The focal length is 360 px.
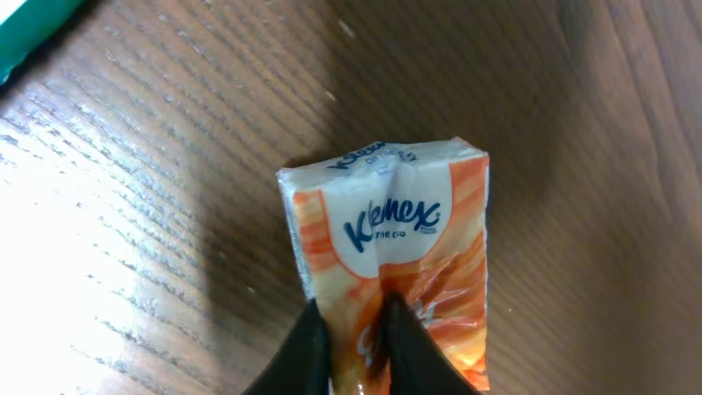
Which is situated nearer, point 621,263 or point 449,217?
point 449,217

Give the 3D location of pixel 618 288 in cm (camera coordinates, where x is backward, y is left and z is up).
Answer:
(-15.8, -12.2, -4.1)

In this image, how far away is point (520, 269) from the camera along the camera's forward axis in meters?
0.135

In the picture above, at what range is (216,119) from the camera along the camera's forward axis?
8.8 centimetres

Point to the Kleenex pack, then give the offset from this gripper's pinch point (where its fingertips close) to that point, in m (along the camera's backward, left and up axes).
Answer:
[400,273], offset (0.009, -0.013, 0.016)

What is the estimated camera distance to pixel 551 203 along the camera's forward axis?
0.133m

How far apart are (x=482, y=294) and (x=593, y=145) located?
0.268 ft

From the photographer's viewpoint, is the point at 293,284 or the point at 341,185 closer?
the point at 341,185

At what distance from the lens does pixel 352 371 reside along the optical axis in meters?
0.061

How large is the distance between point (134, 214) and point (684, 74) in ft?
0.667

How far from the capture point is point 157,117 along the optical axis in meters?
0.084

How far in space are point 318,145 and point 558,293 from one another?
0.119 meters

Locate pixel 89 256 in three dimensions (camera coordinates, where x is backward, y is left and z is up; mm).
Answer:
(-85, 62, -15)

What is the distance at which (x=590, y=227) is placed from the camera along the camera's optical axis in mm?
143

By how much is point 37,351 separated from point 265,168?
71mm

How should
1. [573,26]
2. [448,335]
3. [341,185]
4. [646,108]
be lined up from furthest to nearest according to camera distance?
1. [646,108]
2. [573,26]
3. [448,335]
4. [341,185]

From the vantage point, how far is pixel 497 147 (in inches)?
4.67

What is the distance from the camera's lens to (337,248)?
0.243 feet
